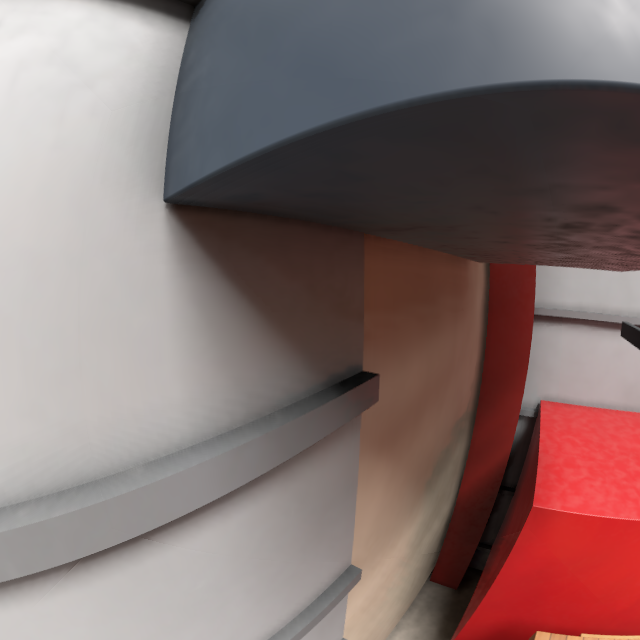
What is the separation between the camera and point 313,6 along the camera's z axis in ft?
0.219

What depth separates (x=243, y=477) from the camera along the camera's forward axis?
0.568ft

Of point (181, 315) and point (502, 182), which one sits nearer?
point (502, 182)

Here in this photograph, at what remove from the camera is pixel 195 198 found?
14.0 centimetres

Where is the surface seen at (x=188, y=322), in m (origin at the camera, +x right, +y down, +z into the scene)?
(-0.073, 0.001, 0.161)

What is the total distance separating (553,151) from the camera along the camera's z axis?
65mm

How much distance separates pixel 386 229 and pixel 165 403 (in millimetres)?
227

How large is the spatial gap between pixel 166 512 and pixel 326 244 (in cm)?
22.3

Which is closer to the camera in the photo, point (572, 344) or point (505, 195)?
point (505, 195)

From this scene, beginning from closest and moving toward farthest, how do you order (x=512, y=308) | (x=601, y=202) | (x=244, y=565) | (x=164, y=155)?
(x=601, y=202)
(x=164, y=155)
(x=244, y=565)
(x=512, y=308)

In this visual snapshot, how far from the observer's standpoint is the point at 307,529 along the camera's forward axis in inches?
10.47

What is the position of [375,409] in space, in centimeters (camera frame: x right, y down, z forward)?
(8.2, 13.2, 43.6)

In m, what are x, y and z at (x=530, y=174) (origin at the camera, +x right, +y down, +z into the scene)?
(0.080, -0.055, 0.089)

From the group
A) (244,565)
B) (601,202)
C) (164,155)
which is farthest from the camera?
(244,565)

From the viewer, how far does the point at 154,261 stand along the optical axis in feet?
0.462

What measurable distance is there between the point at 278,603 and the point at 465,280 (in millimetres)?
875

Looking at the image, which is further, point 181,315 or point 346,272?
point 346,272

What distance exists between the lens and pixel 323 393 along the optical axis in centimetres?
25.5

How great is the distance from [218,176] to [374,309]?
318 mm

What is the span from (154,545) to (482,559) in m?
2.256

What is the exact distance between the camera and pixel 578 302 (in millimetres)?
1058

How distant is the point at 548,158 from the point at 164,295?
178mm

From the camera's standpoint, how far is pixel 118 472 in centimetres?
12.7
